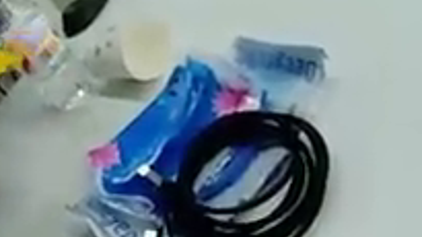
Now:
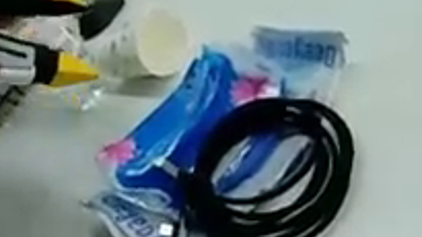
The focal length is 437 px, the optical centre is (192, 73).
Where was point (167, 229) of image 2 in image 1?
[151, 235]
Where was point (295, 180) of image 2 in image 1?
[273, 191]
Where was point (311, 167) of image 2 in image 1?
[289, 179]
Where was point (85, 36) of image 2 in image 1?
[68, 34]
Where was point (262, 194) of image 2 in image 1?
[241, 204]
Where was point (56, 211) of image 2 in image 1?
[41, 212]
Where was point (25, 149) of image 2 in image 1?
[9, 147]
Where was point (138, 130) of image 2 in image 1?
[123, 136]
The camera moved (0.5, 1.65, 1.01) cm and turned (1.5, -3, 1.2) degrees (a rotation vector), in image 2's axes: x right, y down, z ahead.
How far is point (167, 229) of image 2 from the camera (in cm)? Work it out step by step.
Match in image 1: (151, 235)
Lens distortion: too large to triangulate
Depth by eye ≈ 25.9 cm
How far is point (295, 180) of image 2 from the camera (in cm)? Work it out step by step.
Match in image 1: (273, 191)
Lens distortion: too large to triangulate
Depth by eye ≈ 24.4 cm
